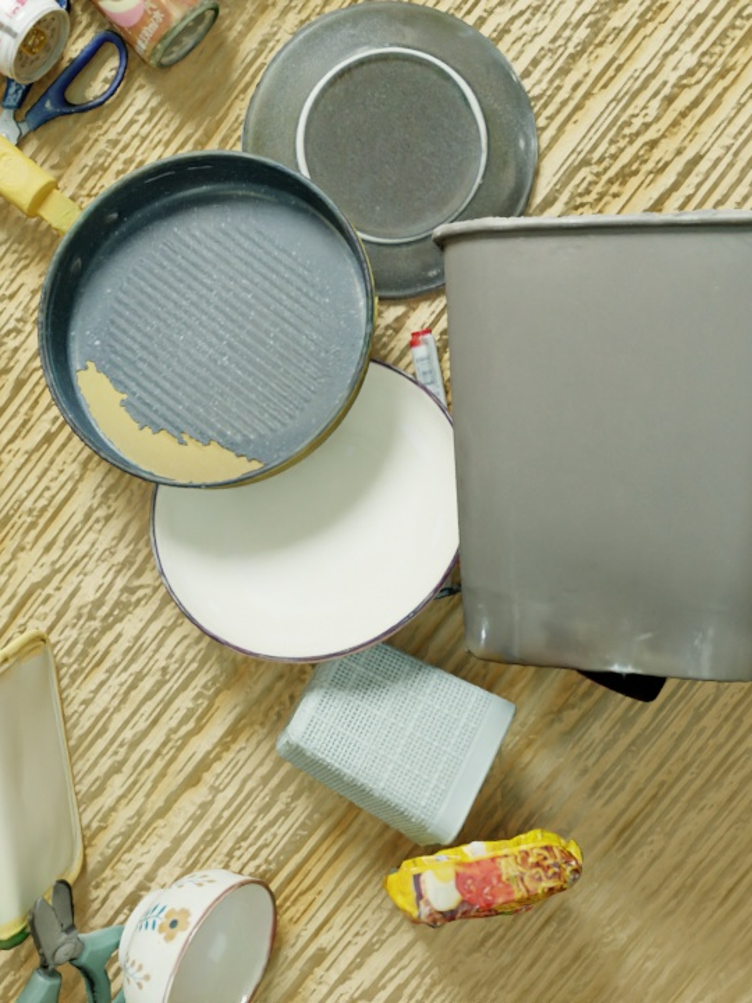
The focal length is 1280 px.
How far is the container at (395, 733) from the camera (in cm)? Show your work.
Opposite edges: (302, 695), (484, 781)
True size: about 11.9 cm
Apparent size = sqrt((484 - 302)^2 + (781 - 695)^2) = 201 px
Depth = focal length * true size / apparent size = 1280 * 11.9 / 201 = 75.8 cm
